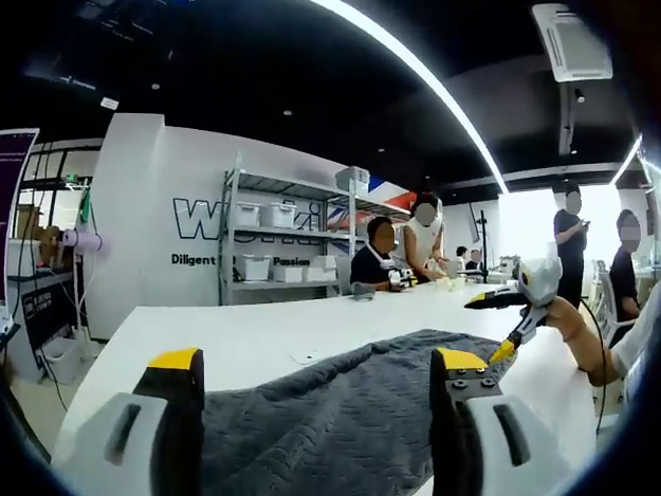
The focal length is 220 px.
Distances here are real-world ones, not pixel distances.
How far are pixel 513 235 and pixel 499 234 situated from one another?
481 mm

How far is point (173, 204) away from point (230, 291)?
120.8 cm

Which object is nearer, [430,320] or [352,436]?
[352,436]

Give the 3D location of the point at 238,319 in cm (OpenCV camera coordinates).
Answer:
(-31.9, 25.0, 70.1)

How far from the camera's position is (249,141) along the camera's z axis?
2.598m

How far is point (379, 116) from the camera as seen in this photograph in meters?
2.398

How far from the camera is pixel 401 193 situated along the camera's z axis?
499.5cm

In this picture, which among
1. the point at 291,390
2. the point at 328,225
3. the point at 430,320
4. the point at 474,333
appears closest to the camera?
the point at 291,390

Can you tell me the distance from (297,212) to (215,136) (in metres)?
1.544

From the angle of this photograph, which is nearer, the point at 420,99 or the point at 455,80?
the point at 455,80

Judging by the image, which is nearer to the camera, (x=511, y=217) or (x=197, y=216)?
(x=197, y=216)

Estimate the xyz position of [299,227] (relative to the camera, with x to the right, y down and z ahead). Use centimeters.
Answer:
(-42.6, -27.9, 306.9)

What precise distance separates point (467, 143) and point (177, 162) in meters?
4.230

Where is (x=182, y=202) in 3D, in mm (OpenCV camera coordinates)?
(-1656, -515, 2065)

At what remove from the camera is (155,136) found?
67.89 inches

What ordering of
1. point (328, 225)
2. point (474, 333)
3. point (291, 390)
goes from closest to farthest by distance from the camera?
point (291, 390), point (474, 333), point (328, 225)

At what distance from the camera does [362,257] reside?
1.690m

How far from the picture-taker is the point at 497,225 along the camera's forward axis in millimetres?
5270

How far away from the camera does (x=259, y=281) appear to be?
2103mm

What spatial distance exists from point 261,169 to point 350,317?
2496 millimetres

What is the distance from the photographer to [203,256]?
2216 mm

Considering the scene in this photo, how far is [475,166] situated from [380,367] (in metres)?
4.882

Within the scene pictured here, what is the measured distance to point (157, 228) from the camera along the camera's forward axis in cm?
185.4
